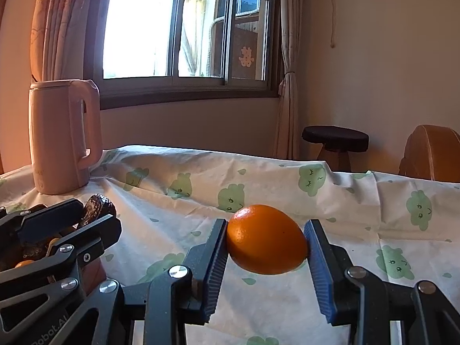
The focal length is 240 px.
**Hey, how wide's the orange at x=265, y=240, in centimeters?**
3.6cm

